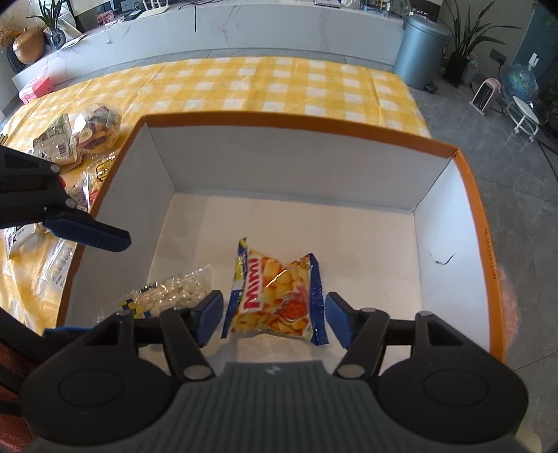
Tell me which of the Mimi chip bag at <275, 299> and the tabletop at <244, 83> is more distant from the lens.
tabletop
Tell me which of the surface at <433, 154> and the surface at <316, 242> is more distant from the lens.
surface at <316, 242>
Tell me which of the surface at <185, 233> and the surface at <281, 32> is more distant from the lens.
surface at <281, 32>
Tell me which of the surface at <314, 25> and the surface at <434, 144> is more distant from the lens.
surface at <314, 25>
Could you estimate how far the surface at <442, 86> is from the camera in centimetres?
114.9
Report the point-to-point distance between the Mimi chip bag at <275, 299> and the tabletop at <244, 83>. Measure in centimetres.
36.9
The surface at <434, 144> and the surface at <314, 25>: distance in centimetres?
135.3
